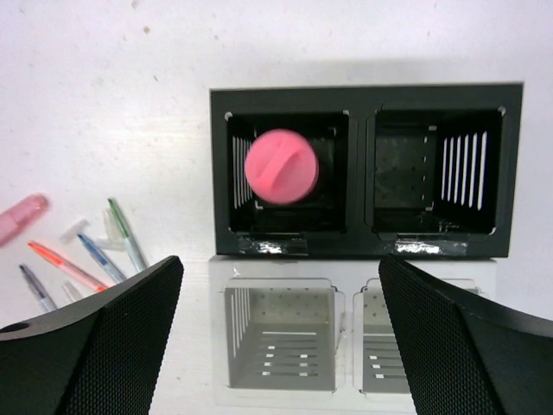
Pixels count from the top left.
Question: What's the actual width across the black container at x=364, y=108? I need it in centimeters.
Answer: 10.5 cm

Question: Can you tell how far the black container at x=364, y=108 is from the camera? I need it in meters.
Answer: 0.203 m

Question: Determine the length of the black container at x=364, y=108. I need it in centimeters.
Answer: 18.6 cm

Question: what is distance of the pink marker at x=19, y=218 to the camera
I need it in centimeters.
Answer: 35.9 cm

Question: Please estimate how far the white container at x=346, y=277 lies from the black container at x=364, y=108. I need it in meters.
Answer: 0.106 m

